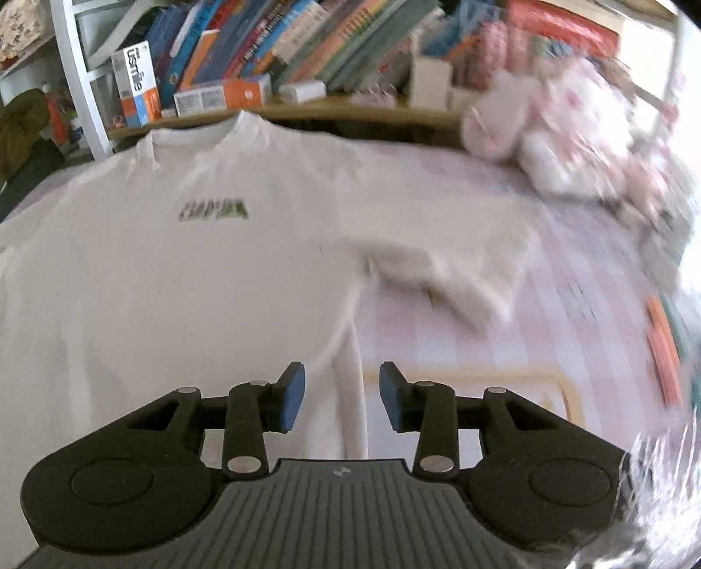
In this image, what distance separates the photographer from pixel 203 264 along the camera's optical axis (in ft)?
0.832

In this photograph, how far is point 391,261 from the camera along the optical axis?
22.2 cm

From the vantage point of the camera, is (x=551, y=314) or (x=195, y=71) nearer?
(x=551, y=314)

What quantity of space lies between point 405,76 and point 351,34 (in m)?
0.102

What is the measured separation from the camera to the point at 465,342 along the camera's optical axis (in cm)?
20.6

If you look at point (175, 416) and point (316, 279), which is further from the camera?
point (316, 279)

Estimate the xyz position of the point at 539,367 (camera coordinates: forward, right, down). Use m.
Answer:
(0.190, 0.137, 0.052)

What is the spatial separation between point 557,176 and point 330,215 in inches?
10.12

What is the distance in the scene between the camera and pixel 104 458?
48 millimetres

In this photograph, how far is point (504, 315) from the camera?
0.198m

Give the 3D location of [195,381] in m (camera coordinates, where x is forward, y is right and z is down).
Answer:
(0.187, -0.091, 0.057)

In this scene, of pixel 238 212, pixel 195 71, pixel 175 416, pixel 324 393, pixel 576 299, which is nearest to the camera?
pixel 175 416

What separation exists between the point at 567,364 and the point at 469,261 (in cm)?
11.5

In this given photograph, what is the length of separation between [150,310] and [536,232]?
1.164 ft

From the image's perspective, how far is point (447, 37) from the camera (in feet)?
1.116

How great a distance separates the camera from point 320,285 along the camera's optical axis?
0.752 ft

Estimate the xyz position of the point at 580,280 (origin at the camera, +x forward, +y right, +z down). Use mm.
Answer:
(239, 220, -10)

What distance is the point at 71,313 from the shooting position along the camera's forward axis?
221mm

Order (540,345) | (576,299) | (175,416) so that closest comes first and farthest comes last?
(175,416) < (540,345) < (576,299)

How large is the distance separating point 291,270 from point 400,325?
0.090 m

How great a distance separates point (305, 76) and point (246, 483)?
0.515 metres

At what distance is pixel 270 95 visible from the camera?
1.419 ft

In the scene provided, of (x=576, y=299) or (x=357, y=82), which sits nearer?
(x=576, y=299)
